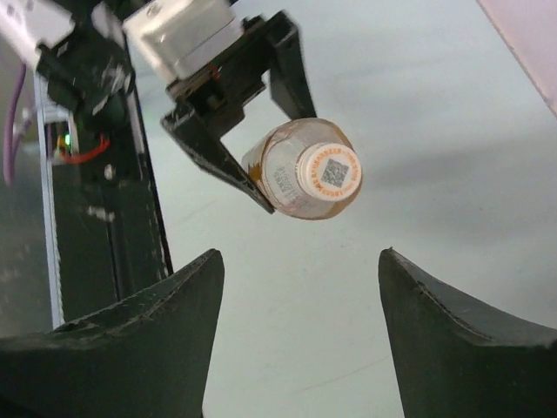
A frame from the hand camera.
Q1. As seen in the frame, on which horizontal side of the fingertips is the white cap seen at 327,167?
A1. right

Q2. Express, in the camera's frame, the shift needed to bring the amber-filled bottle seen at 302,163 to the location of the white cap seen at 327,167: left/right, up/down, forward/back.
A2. right: 1.3 cm / down: 0.2 cm / back: 0.2 cm

